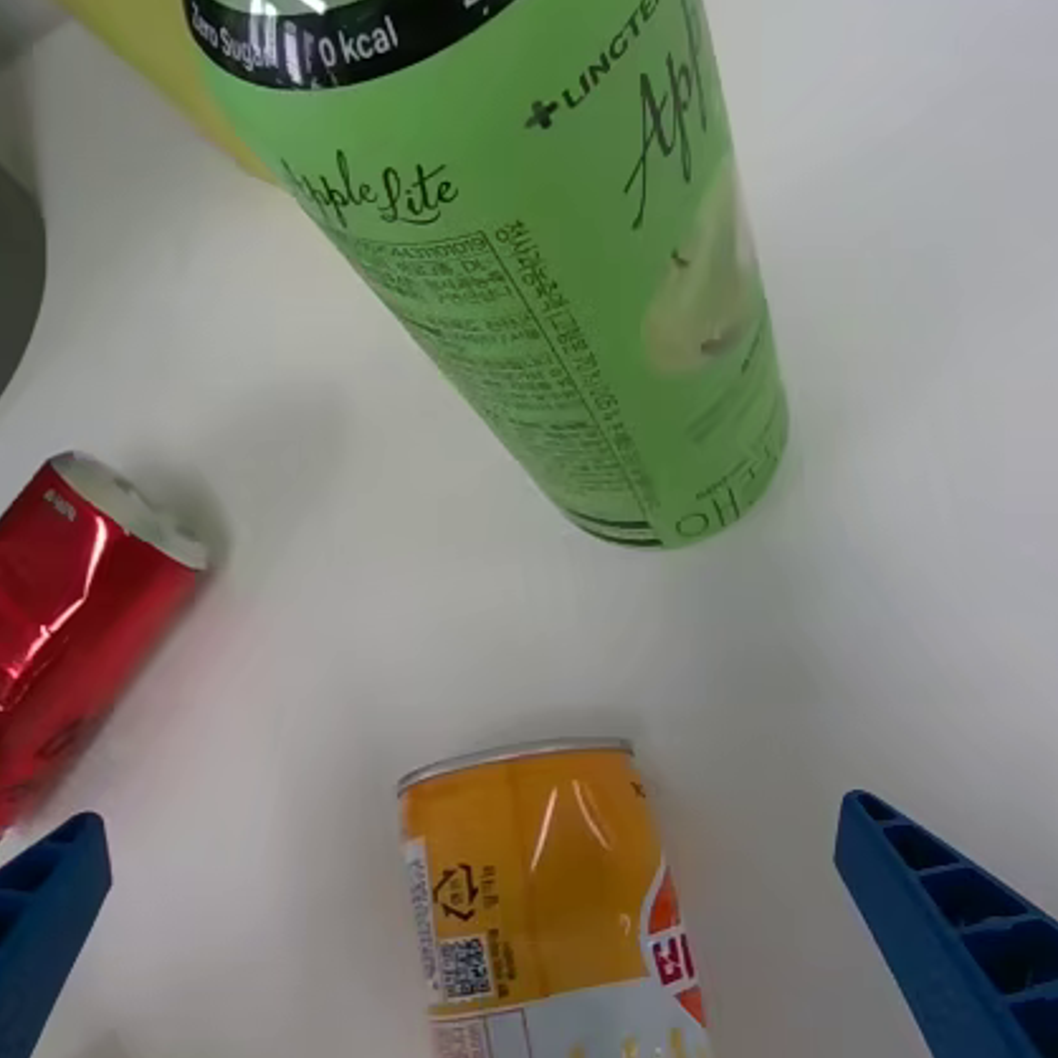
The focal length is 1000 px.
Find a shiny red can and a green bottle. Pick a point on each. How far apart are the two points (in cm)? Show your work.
Shiny red can: at (21, 659), depth ~ 25.6 cm
Green bottle: at (507, 135), depth ~ 11.4 cm
Difference across the image ~ 14.3 cm
Depth difference = 25.6 - 11.4 = 14.2 cm
Distance = sqrt(difference across the image**2 + depth difference**2) = sqrt(14.3**2 + 14.2**2) = 20.2 cm
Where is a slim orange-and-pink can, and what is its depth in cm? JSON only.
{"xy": [570, 1049], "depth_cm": 17.4}
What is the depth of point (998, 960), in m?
0.11
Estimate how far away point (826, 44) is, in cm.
27.8
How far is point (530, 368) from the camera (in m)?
0.16
